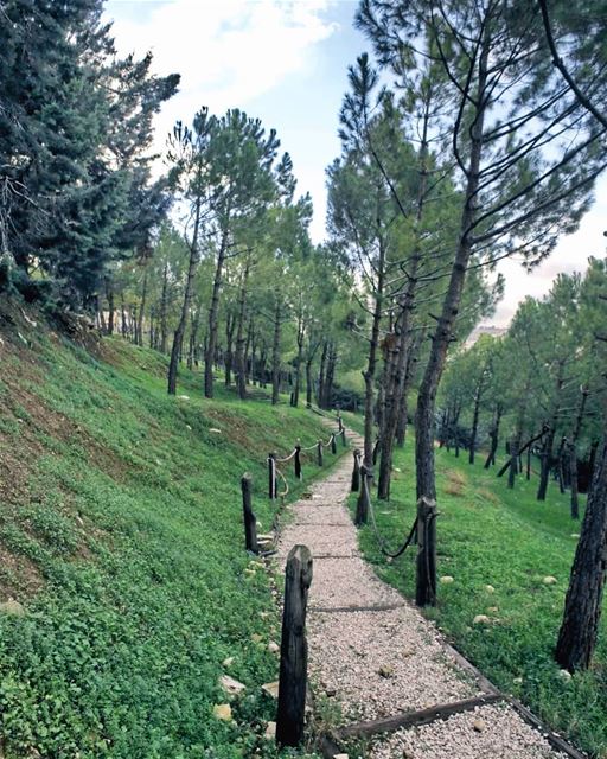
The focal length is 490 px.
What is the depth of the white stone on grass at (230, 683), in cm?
424.2
